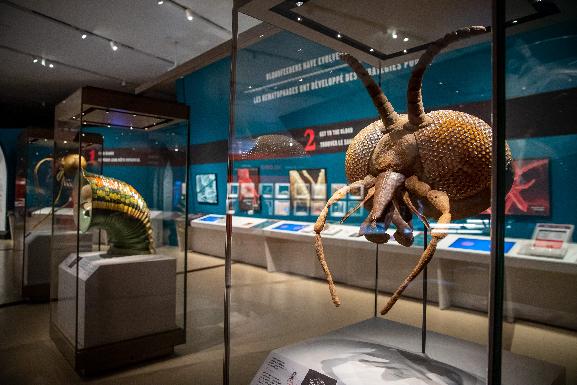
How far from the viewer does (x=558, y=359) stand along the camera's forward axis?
2.27 feet

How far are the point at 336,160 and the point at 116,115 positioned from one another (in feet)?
5.63

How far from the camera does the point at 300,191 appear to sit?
4.71 feet

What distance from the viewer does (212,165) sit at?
388 centimetres

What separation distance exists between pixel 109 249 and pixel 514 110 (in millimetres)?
2511

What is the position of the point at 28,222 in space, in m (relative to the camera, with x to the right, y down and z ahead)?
(-2.50, 0.29, 3.39)

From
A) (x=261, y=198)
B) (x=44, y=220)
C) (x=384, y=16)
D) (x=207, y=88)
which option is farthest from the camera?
(x=207, y=88)

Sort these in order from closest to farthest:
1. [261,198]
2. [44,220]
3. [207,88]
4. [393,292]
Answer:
1. [393,292]
2. [261,198]
3. [44,220]
4. [207,88]

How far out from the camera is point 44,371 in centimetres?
215

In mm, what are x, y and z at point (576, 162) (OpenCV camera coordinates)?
(557, -58, 683)

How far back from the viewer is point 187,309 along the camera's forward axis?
3.26 metres

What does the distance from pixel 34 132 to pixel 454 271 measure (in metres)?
3.37

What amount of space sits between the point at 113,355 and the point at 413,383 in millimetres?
2006

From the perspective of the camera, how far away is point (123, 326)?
226 cm

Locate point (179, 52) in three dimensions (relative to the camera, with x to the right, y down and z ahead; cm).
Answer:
(-138, -176, 445)

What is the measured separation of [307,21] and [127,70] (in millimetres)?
4268

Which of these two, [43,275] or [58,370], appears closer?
[58,370]

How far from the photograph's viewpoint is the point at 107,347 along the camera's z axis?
2191 mm

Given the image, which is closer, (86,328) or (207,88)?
(86,328)

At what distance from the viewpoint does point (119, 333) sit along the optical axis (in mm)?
2248

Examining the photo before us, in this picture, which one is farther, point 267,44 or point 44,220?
point 44,220

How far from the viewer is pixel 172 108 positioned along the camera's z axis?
254 centimetres

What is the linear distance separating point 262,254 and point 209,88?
128 inches
